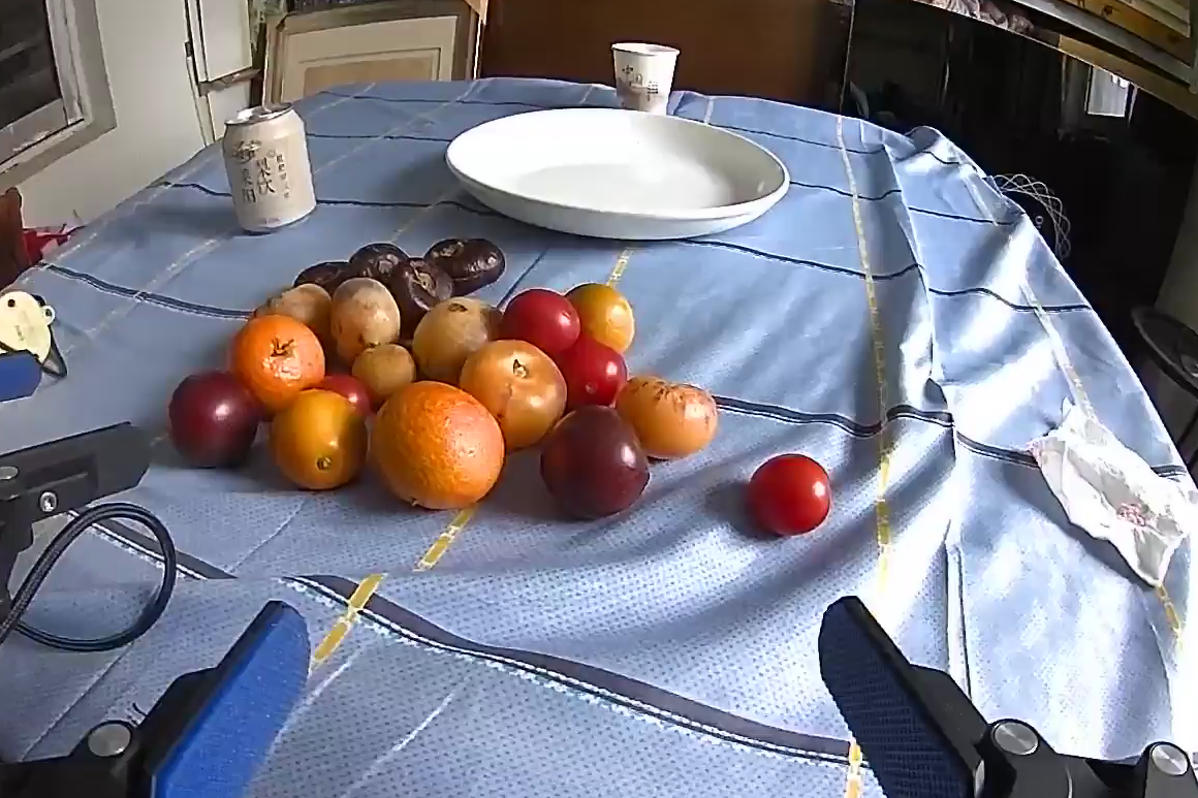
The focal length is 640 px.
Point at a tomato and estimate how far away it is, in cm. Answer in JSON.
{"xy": [542, 321], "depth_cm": 26.9}
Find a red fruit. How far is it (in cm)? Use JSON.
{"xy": [789, 498], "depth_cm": 21.8}
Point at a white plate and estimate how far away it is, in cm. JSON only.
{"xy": [576, 171], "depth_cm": 49.2}
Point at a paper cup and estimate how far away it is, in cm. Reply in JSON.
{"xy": [645, 69], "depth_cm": 59.7}
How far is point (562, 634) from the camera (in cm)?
18.7
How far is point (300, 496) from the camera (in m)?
0.23
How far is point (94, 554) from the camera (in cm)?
18.8
